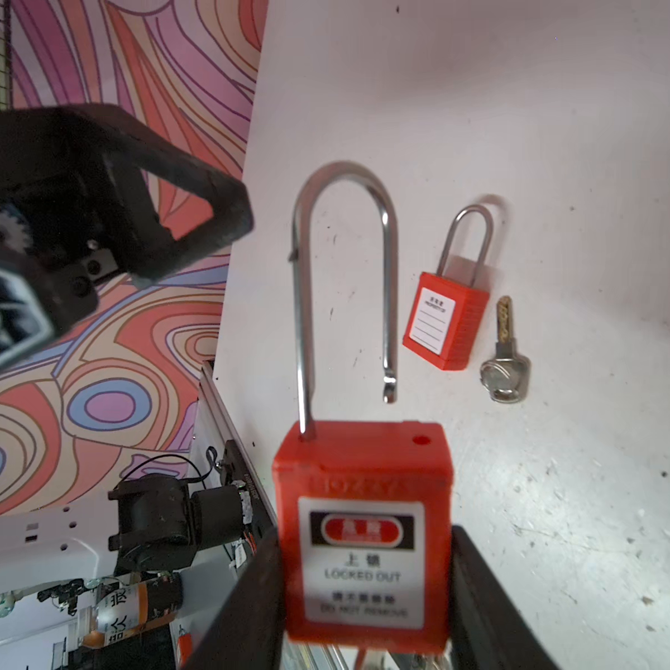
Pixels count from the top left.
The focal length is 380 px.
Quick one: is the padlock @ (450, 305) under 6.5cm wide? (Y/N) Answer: Y
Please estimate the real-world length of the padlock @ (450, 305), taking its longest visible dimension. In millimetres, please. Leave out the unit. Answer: 90
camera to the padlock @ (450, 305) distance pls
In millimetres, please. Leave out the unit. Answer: 208
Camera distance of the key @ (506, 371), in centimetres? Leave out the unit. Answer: 19.6
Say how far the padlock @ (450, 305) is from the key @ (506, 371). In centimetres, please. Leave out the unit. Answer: 4.4
